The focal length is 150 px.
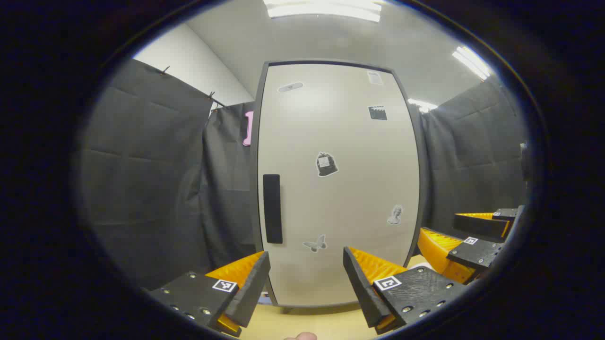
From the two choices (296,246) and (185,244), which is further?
(185,244)

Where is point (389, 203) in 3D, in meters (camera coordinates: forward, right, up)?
(0.291, 0.194, -0.081)

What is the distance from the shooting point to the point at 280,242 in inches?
10.13

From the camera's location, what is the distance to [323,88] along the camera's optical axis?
1.002 ft

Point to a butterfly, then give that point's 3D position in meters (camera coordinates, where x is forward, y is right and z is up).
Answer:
(315, 245), at (0.284, 0.027, -0.178)

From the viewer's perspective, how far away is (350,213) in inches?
11.37

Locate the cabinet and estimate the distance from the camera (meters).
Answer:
(258,141), 0.297 meters

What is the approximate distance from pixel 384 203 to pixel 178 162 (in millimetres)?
1119

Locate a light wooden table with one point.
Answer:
(302, 323)

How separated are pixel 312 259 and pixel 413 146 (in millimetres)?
392

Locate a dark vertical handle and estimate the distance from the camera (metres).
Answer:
(272,208), 0.258 metres

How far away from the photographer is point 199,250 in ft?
2.406

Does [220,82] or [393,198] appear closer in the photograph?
[393,198]

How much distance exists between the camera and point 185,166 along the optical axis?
0.819 meters

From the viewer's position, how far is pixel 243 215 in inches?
35.88

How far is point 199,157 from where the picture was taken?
956 mm

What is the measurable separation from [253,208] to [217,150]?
932 millimetres

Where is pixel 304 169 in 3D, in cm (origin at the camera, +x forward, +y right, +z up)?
(29.2, 0.5, 0.5)

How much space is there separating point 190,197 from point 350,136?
105.2 centimetres

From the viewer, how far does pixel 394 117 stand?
30.3 centimetres

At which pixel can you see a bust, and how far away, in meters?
[394,215], 0.289 meters

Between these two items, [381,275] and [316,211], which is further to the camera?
[316,211]
